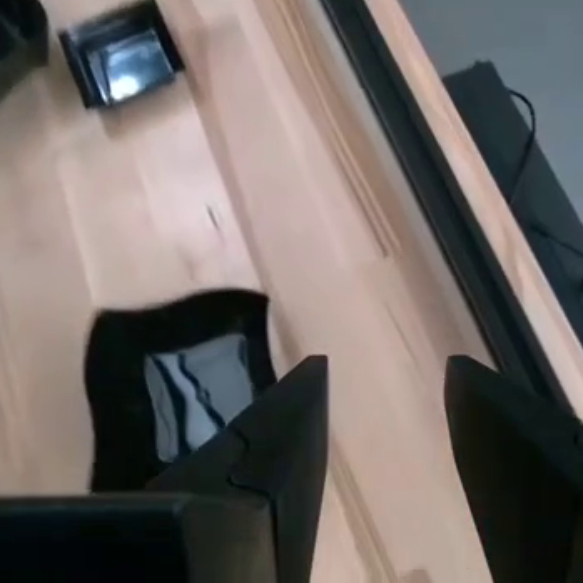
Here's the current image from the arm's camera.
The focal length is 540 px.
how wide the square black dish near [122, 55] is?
6.1cm

